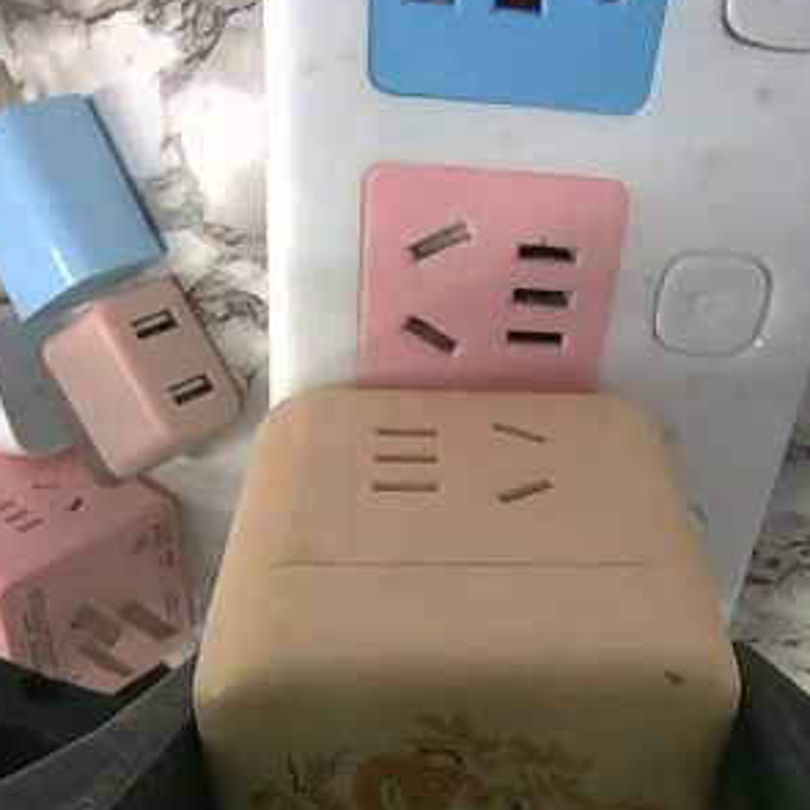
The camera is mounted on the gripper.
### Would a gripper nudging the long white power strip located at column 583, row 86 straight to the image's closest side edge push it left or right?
Right.

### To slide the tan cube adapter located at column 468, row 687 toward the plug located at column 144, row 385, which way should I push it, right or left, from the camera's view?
Left.

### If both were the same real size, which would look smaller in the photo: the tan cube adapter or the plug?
The plug.

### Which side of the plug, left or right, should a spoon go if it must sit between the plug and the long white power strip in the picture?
Right.

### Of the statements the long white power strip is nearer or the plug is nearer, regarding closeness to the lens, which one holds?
The long white power strip is nearer.

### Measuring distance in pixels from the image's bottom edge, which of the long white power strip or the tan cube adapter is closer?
The tan cube adapter.

